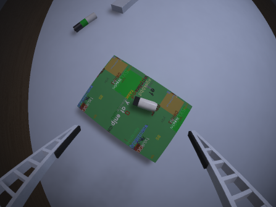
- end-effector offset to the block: Left: 1.5 inches, then up: 9.4 inches, then forward: 9.3 inches
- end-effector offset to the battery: Left: 5.9 inches, then up: 6.9 inches, then forward: 8.3 inches
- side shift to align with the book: Left: 0.7 inches
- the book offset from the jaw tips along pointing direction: 4.1 inches
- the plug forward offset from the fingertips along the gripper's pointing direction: 4.0 inches
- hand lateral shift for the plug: Right: 0.4 inches
